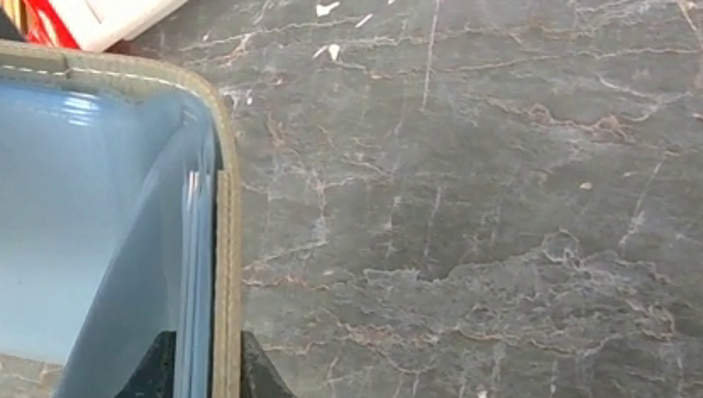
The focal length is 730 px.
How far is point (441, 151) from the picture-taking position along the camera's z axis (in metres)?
0.279

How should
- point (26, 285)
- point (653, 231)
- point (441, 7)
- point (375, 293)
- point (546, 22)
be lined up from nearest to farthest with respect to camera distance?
point (26, 285) < point (653, 231) < point (375, 293) < point (546, 22) < point (441, 7)

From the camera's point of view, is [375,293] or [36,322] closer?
[36,322]

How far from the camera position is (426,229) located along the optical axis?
0.267 metres

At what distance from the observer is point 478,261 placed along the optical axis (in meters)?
0.254

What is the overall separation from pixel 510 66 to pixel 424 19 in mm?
45

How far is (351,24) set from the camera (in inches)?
12.77

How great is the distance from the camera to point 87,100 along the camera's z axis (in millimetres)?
116

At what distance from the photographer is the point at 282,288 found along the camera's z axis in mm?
279

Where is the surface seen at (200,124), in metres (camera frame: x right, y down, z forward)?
(-0.024, -0.012, 0.115)

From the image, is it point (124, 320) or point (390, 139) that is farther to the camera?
point (390, 139)

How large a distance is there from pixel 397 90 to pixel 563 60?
0.196 feet

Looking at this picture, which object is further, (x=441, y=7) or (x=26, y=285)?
(x=441, y=7)

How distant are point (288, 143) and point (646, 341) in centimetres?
15.3

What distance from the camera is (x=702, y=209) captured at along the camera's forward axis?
23.6cm

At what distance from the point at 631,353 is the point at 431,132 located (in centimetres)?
10.4

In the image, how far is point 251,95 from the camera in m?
0.329

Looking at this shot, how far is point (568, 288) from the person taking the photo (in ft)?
0.785

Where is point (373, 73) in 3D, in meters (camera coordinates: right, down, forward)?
(0.007, -0.050, 0.307)

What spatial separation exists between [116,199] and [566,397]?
153 mm

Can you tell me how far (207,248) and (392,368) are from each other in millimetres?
159

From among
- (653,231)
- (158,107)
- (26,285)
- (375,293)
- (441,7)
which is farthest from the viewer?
(441,7)

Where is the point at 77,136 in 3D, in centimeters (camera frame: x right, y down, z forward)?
(-4.7, -1.1, 12.0)
